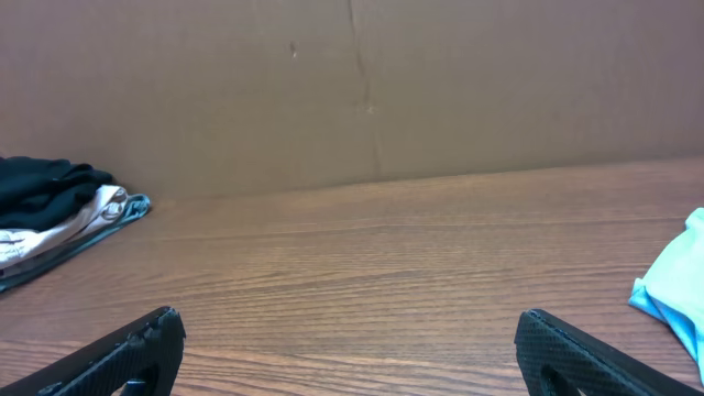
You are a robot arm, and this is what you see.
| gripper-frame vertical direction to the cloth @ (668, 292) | Down |
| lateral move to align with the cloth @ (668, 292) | Right by 26 centimetres |
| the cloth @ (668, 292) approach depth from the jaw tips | 16 centimetres |
